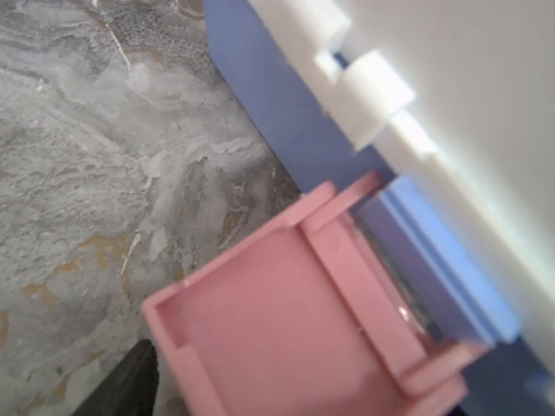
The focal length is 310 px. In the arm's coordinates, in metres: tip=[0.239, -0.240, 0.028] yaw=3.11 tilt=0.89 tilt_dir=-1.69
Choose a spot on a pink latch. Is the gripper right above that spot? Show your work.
Pink latch: at (306, 279)
Going straight down, the gripper lands at: (262, 356)
Offset right in the picture: about 0.006 m
Offset up in the picture: about 0.016 m
Picture right, in the arm's axes = (cos(yaw), sin(yaw)) = (cos(3.11), sin(3.11)) = (-1.000, 0.032)
Picture up, in the arm's axes = (-sin(yaw), cos(yaw)) = (-0.032, -1.000)
Move = offset right * picture right + offset up * picture up = 0.006 * (-1.000, 0.032) + 0.016 * (-0.032, -1.000) = (-0.007, -0.016) m
New position = tip + move = (0.239, -0.240) + (-0.007, -0.016) = (0.232, -0.256) m
Length of the move = sqrt((-0.007)^2 + (-0.016)^2) = 0.017 m
Lined up (within 0.02 m)? 0.017 < 0.02, so yes
